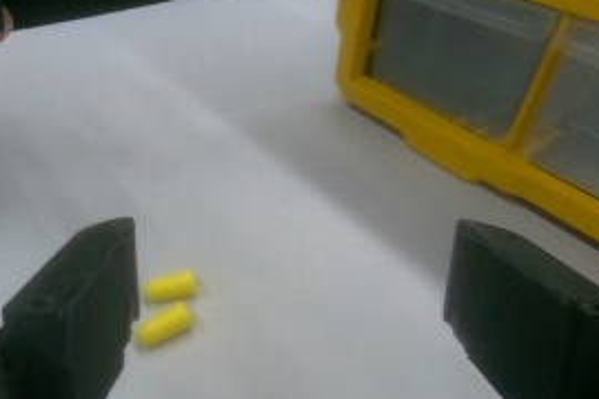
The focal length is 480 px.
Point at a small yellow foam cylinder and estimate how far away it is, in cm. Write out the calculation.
Position in the image: (171, 320)
Edge pixels: (138, 337), (190, 312)
Apparent size = sqrt((190 - 138)^2 + (337 - 312)^2) = 58 px
Actual size ≈ 2.4 cm
Distance = focal length * actual size / apparent size = 480 * 2.4 / 58 = 19.9 cm
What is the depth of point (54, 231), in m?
0.263
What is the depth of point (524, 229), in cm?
27.4
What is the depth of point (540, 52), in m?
0.252
